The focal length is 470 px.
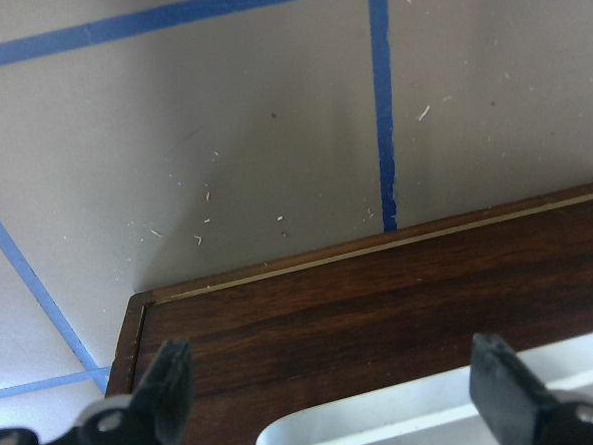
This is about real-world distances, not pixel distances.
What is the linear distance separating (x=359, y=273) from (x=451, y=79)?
0.407 ft

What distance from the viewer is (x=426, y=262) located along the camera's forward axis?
28.7cm

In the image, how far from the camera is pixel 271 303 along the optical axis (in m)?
0.285

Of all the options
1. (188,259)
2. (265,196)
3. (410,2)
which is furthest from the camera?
(188,259)

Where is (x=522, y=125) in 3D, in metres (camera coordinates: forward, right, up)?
(0.281, 0.136, 0.058)

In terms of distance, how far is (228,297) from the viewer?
0.971ft

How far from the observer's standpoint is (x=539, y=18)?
9.67 inches

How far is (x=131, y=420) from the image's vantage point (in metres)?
0.098

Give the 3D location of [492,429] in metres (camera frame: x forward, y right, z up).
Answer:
(0.127, 0.053, -0.057)

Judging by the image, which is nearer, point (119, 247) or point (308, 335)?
point (308, 335)

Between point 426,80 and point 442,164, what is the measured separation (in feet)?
0.184

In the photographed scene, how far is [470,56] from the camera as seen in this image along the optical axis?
0.253 metres

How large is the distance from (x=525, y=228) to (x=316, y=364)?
15.9cm

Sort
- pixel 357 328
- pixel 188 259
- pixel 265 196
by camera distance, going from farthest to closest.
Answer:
pixel 188 259, pixel 265 196, pixel 357 328

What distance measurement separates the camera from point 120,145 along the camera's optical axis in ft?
0.850

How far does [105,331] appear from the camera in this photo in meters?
0.338

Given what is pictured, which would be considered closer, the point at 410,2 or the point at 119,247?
the point at 410,2

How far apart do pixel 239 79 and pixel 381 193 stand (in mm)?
113

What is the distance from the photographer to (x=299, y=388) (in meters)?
0.235

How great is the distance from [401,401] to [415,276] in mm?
106

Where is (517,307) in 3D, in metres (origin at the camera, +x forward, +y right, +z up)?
(0.250, 0.118, -0.045)

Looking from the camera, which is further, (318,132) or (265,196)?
(265,196)

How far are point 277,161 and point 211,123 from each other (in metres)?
0.044
